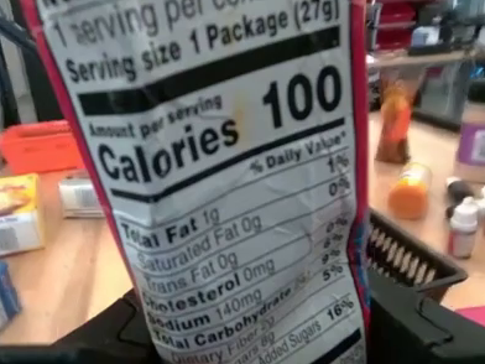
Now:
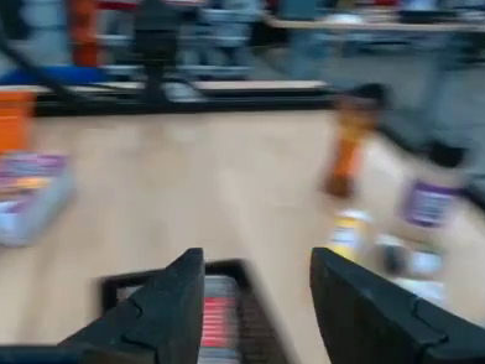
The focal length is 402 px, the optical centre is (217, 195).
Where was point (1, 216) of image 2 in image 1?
hidden
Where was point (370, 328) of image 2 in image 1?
on the gripper
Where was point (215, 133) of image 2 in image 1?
hidden
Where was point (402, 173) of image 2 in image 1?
[450, 144]
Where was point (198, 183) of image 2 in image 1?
hidden
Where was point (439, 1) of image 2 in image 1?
[445, 36]
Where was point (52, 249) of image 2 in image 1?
hidden
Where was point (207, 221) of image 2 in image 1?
hidden
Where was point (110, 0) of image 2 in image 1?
hidden
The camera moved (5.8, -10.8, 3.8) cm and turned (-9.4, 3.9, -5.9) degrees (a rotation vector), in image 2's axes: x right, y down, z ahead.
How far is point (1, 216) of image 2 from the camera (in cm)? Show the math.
In image 1: hidden, so can't triangulate
Depth by eye ≈ 36.4 cm
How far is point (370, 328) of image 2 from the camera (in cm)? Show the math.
In image 1: it moves with the camera, so can't triangulate
Depth by eye ≈ 7.2 cm
